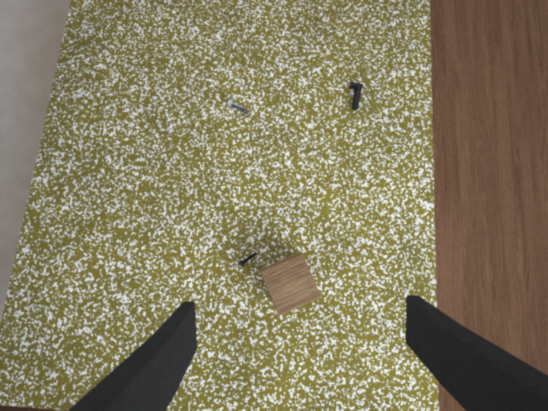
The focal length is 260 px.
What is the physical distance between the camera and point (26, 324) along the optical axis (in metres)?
0.314

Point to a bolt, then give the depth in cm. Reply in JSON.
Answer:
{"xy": [246, 259], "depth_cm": 32.1}

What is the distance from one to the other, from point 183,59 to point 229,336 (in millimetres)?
369

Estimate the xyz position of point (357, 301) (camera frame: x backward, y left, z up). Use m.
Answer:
(-0.319, -0.100, -0.116)

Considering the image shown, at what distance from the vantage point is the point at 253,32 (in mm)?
375

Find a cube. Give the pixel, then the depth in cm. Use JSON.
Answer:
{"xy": [290, 283], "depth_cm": 27.5}

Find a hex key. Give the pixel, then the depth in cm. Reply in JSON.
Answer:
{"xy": [356, 94], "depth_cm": 35.2}

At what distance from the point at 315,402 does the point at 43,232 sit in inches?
15.26

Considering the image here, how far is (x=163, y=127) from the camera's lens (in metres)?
0.352

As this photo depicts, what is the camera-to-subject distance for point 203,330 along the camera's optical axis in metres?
0.313

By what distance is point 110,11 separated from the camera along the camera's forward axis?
38.0 centimetres

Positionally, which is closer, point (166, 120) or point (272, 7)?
point (166, 120)

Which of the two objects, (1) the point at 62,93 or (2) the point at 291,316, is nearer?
(2) the point at 291,316

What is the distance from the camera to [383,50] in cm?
37.1

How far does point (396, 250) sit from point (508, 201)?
1376mm

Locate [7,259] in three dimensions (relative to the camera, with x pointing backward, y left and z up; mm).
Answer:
(-489, 493, -101)

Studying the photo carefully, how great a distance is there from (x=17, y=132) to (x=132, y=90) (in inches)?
12.35

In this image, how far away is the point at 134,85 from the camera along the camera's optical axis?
1.187 feet

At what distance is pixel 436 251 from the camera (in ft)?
4.086
